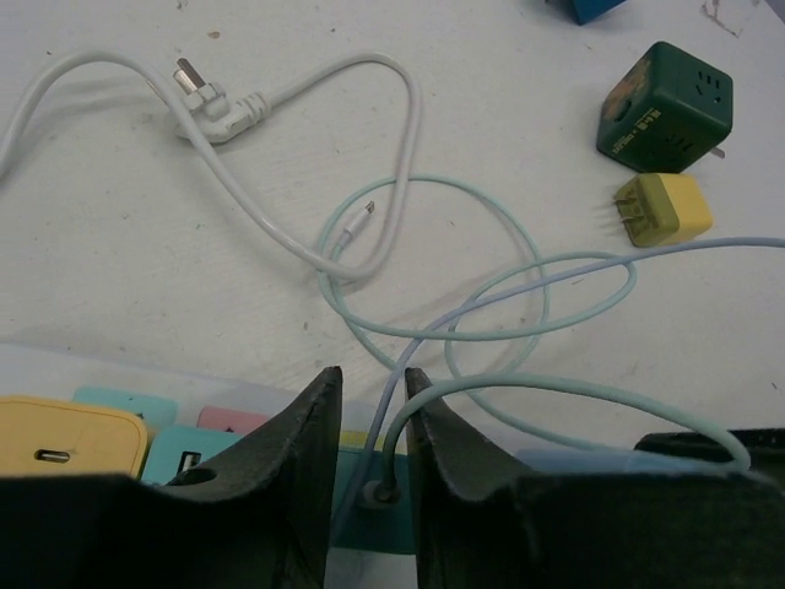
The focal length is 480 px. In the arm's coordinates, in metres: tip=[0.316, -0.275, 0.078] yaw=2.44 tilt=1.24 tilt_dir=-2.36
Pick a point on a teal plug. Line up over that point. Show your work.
Teal plug: pixel (368, 497)
Spot straight below the gripper: (341, 413)
Offset right in the picture ~ 0.001 m
Offset up in the picture ~ -0.034 m
Picture right, in the arm's axes = (cos(yaw), sin(yaw)) = (cos(2.44), sin(2.44)) = (-0.764, 0.645)
Picture up, in the arm's axes = (-sin(yaw), cos(yaw)) = (-0.645, -0.764)
Move = offset right * picture right + offset up * picture up = 0.001 * (-0.764, 0.645) + (-0.034) * (-0.645, -0.764) = (0.021, 0.027) m
Target = tip + move = (0.316, -0.275) + (0.021, 0.027) = (0.337, -0.248) m
Distance to move = sqrt(0.021**2 + 0.027**2) = 0.034 m
Lined up before moving (within 0.02 m)? 0.034 >= 0.02, so no
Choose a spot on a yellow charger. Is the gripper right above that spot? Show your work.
Yellow charger: pixel (61, 436)
Spot straight below the gripper: (341, 413)
Offset right in the picture ~ -0.091 m
Offset up in the picture ~ -0.018 m
Picture right, in the arm's axes = (cos(yaw), sin(yaw)) = (cos(2.44), sin(2.44)) = (-0.764, 0.645)
Picture up, in the arm's axes = (-sin(yaw), cos(yaw)) = (-0.645, -0.764)
Move = offset right * picture right + offset up * picture up = -0.091 * (-0.764, 0.645) + (-0.018) * (-0.645, -0.764) = (0.081, -0.045) m
Target = tip + move = (0.316, -0.275) + (0.081, -0.045) = (0.397, -0.320) m
Distance to move = sqrt(0.081**2 + (-0.045)**2) = 0.093 m
Lined up (within 0.02 m)? 0.093 >= 0.02, so no
